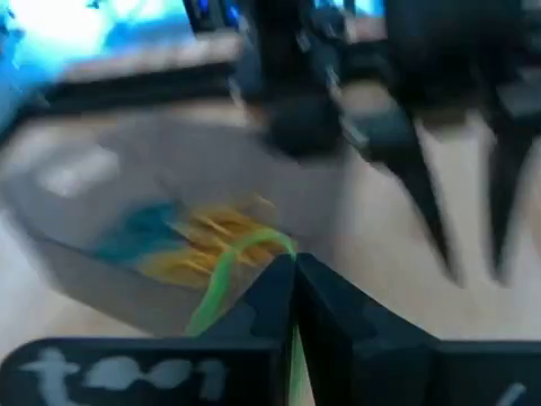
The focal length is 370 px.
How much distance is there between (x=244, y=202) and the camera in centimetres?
30.2

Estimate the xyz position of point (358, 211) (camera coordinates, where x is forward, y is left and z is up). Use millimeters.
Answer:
(281, -68, -7)

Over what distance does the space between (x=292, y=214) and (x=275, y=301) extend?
21.4cm

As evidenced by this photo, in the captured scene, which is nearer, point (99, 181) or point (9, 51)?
point (99, 181)

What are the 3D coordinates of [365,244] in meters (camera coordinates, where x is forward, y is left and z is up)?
(0.261, -0.068, -0.029)

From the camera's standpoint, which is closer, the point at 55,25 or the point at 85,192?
the point at 85,192

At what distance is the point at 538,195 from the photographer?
261mm

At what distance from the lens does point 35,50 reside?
10.213ft

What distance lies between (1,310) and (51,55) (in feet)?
10.973

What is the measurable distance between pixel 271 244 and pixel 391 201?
9.9 centimetres

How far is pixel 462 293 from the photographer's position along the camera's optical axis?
0.734 ft

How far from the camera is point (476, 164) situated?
293 millimetres

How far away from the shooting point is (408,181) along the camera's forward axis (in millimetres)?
166

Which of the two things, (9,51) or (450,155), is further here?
(9,51)

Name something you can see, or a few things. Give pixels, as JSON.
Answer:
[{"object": "green rubber band", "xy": [222, 276]}]

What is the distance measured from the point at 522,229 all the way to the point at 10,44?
415.2 centimetres

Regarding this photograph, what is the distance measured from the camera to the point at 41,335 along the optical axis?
10.26 inches

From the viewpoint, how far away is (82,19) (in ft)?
11.062
